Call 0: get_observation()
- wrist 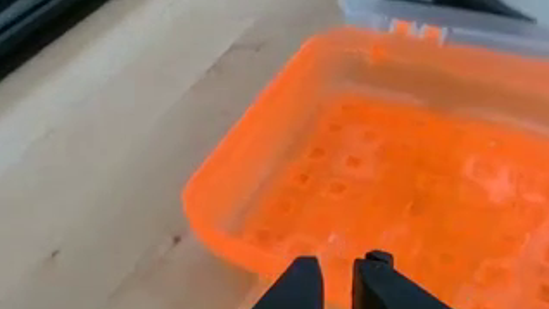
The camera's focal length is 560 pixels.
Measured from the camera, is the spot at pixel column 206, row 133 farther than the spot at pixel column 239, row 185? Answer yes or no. yes
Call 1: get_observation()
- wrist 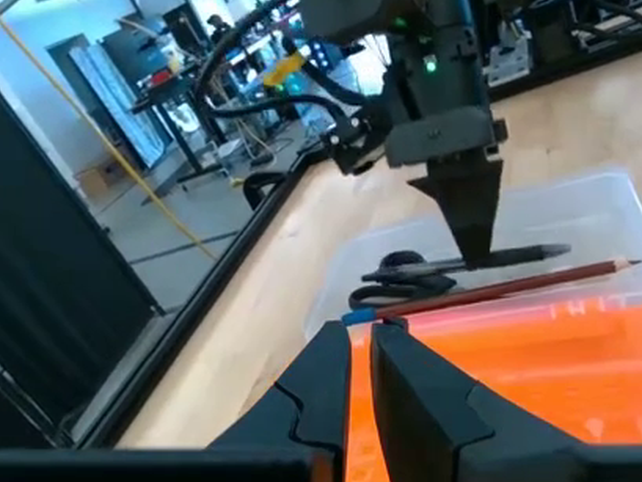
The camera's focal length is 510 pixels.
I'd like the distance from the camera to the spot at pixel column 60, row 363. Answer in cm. 187cm
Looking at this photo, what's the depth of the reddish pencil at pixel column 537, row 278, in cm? 32cm
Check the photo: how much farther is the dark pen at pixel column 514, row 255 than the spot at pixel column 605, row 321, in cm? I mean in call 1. 9cm
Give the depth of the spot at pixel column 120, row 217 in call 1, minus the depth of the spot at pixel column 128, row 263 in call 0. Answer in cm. 416cm
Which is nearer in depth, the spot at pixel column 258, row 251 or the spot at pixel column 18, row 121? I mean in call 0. the spot at pixel column 258, row 251
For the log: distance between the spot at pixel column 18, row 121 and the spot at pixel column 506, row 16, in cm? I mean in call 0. 27cm
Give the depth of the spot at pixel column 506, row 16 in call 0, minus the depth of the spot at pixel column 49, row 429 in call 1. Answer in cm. -141cm
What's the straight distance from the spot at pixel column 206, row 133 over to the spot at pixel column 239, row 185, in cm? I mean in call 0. 6cm
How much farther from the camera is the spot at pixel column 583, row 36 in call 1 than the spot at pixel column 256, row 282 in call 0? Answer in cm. 42cm
